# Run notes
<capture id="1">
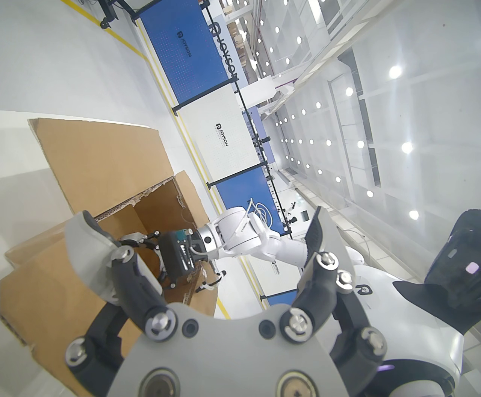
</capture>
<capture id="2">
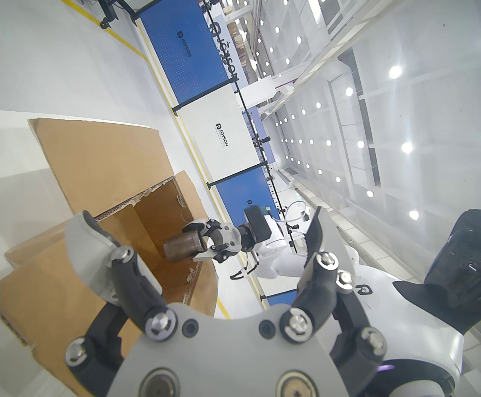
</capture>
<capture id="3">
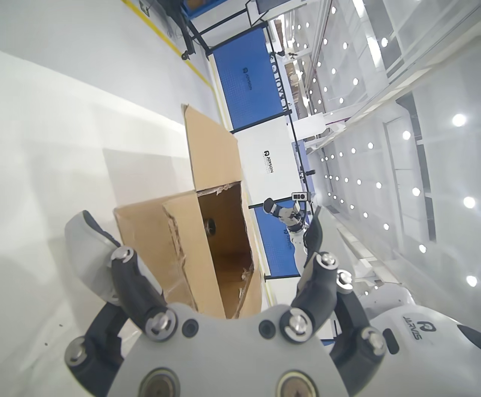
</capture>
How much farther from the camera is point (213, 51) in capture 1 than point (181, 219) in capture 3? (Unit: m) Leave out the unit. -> 2.43
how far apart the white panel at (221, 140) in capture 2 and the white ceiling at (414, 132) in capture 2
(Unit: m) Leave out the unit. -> 4.47
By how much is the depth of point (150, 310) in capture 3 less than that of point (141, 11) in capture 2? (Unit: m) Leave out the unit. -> 2.40
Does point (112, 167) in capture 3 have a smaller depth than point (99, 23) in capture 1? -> Yes.
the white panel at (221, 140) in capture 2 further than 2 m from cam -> Yes.
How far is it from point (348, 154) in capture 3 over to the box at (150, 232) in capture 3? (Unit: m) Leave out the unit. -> 8.22
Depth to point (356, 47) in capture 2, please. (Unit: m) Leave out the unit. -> 4.25
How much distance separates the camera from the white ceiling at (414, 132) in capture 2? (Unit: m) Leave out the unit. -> 3.82
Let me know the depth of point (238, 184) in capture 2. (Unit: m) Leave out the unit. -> 3.26
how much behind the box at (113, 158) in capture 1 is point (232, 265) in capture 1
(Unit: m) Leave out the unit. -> 2.84
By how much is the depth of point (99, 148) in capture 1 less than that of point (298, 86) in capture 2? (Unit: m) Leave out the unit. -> 6.11
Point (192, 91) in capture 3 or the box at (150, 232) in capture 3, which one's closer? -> box at (150, 232) in capture 3
